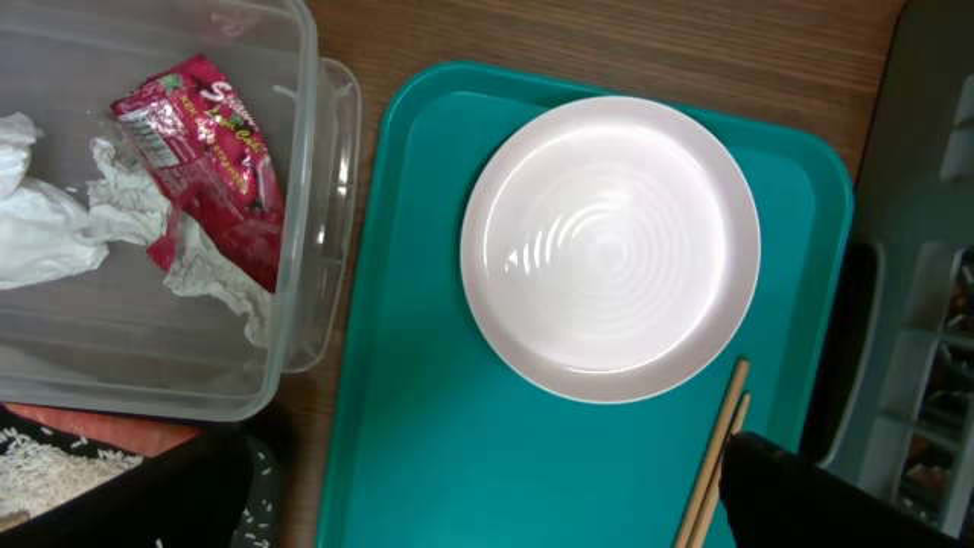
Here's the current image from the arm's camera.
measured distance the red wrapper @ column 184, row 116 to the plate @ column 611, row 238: 25.8 cm
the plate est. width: 18.7 cm
